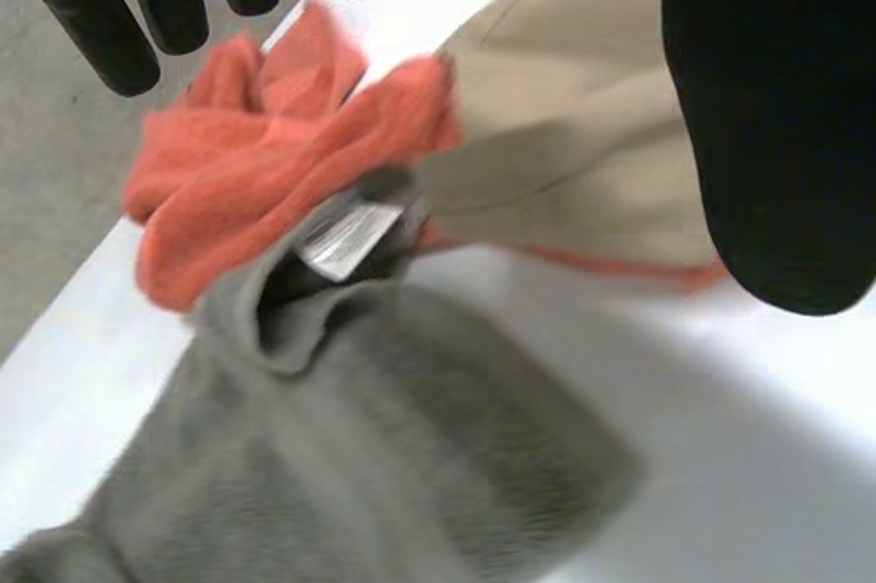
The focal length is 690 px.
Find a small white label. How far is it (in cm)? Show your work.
Position in the image: (335, 250)
Edges: (315, 269), (381, 204)
Span in pixels = √((381 − 315)² + (269 − 204)²) = 93 px
Physical span ≈ 4.8 cm
Distance = focal length × physical span / span in pixels = 690 × 4.8 / 93 = 35.6 cm
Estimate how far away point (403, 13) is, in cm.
51.5
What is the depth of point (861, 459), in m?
0.203
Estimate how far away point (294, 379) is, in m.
0.323
